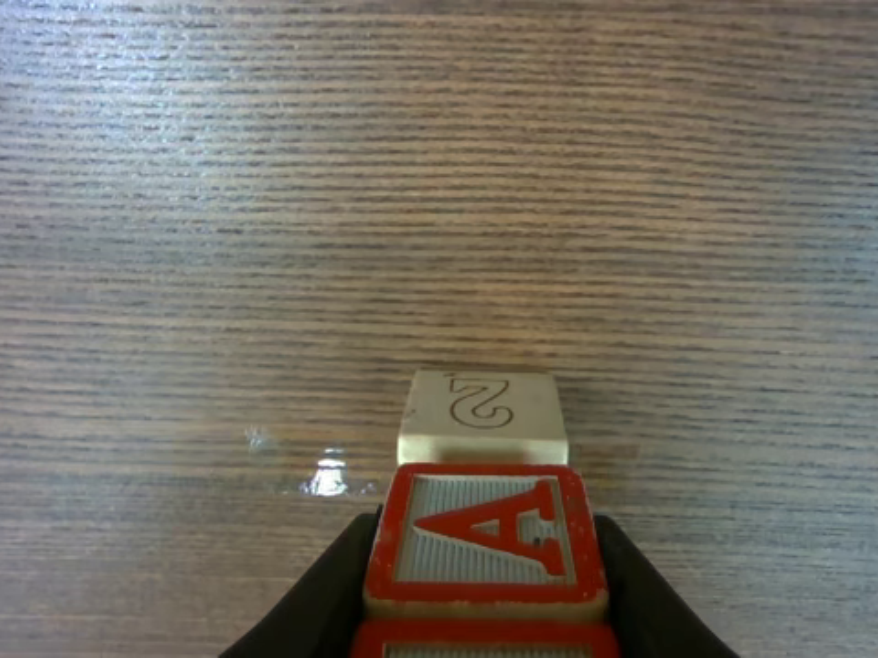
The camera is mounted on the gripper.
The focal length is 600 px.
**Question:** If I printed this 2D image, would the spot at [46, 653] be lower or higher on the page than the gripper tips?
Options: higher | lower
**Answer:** lower

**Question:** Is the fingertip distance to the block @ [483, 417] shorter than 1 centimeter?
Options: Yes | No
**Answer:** No

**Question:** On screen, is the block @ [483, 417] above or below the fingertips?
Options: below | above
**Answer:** above

